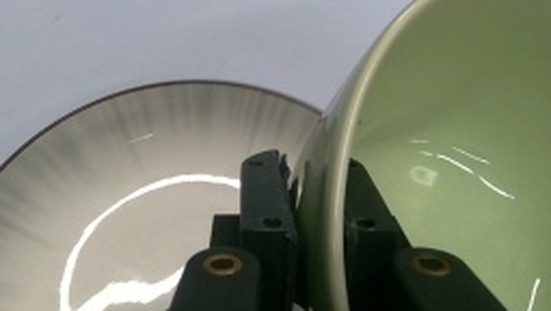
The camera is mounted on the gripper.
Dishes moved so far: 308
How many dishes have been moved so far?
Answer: So far, 308 dishes have been moved.
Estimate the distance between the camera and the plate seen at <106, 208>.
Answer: 182 mm.
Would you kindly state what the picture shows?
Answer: The picture shows a black gripper holding the edge of a light green bowl beside a glossy greyish plate.
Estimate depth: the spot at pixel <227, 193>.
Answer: 196 mm.
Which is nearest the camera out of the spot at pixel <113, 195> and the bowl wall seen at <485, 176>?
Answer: The bowl wall seen at <485, 176>.
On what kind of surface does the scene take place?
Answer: The scene takes place on a plain, pale surface.
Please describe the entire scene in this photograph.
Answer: Two black gripper fingers are closed around the rim of a glossy light green bowl on the right side of the view. To the left, a shiny greyish plate with a darker rim rests on a plain pale surface. Bright reflections of light appear on both dishes.
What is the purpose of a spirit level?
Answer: A spirit level is used to check whether a surface is horizontal or vertical.
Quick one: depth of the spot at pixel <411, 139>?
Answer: 137 mm.
